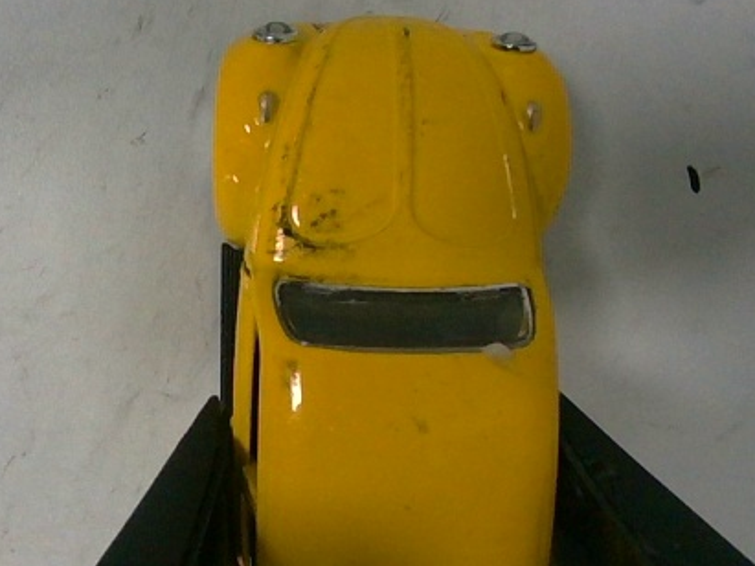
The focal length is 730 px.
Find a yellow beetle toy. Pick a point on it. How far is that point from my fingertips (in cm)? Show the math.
Where the fingertips would meet: at (344, 415), depth ≈ 10.0 cm
Yellow beetle toy: at (397, 351), depth ≈ 7.9 cm
Ahead = object depth - fingertip depth = 7.9 - 10.0 = -2.1 cm
Right of the fingertips ≈ 0.4 cm
Down from the fingertips ≈ -1.2 cm
Straight-line distance = sqrt(ahead^2 + right^2 + down^2) = sqrt((-2.1)^2 + 0.4^2 + (-1.2)^2) = 2.5 cm
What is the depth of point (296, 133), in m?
0.085
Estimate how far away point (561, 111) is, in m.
0.092
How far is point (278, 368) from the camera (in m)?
0.079
